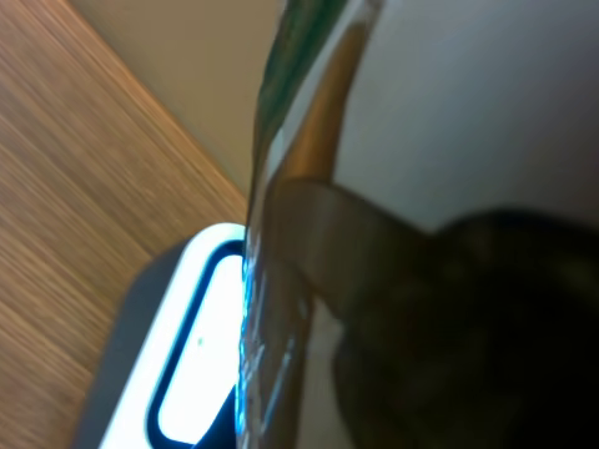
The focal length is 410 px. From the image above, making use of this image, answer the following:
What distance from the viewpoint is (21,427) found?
0.533 feet

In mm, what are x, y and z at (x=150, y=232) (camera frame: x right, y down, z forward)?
(-91, 5, 243)

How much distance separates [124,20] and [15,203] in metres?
0.140

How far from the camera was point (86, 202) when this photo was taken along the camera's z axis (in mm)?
219

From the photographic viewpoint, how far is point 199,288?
0.506 ft

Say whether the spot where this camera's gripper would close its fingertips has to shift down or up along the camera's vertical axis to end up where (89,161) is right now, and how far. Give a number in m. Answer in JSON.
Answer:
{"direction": "up", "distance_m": 0.071}

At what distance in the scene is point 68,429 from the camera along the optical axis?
0.174 metres

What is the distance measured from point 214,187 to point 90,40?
0.127 m

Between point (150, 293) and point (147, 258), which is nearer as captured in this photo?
point (150, 293)

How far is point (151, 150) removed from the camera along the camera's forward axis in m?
0.266

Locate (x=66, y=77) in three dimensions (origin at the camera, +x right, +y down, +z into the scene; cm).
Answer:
(-14.2, -8.9, 23.8)

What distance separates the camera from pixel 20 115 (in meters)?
0.209

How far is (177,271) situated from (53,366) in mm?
86

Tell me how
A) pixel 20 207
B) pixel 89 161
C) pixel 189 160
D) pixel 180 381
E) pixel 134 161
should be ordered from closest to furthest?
pixel 180 381 → pixel 20 207 → pixel 89 161 → pixel 134 161 → pixel 189 160

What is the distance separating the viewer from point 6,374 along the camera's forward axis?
0.165 meters

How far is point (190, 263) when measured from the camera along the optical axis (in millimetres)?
154

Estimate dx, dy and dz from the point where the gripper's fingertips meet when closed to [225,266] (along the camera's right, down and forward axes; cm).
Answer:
(-2.5, -1.8, 6.8)

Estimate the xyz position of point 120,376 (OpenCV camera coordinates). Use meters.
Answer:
(-0.065, 0.055, 0.143)

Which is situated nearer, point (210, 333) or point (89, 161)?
point (210, 333)

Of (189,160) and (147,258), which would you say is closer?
(147,258)

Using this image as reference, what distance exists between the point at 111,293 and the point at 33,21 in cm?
17.3

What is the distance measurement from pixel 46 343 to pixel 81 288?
3.1cm

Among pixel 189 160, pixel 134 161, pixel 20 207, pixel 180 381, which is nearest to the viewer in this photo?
pixel 180 381

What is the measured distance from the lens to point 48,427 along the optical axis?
0.555 feet

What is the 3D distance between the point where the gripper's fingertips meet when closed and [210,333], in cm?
6.9

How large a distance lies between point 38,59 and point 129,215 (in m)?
0.105
